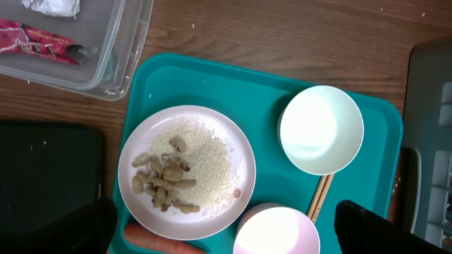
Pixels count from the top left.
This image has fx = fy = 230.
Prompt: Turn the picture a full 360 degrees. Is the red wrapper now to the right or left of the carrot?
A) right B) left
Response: B)

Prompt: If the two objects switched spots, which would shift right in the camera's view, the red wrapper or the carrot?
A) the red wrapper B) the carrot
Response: A)

